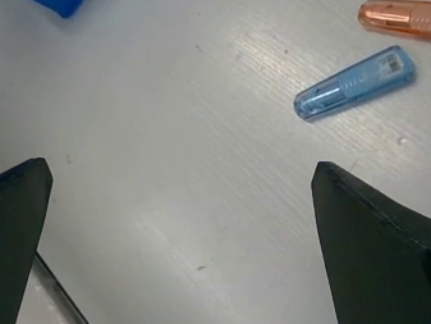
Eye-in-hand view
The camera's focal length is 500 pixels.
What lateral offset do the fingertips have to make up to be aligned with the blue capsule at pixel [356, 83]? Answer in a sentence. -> The side-to-side move that centers the gripper on the blue capsule at pixel [356, 83] is 11.5 centimetres right.
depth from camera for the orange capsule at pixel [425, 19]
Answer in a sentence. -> By my estimate, the orange capsule at pixel [425, 19] is 33.7 centimetres from the camera.
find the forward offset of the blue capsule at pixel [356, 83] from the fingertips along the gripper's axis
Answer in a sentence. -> Looking down the gripper's axis, the fingertips are behind the blue capsule at pixel [356, 83] by 15.7 centimetres.
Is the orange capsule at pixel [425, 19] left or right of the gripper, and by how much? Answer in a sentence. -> To line the gripper up with the orange capsule at pixel [425, 19], it needs to move 15.8 centimetres right.
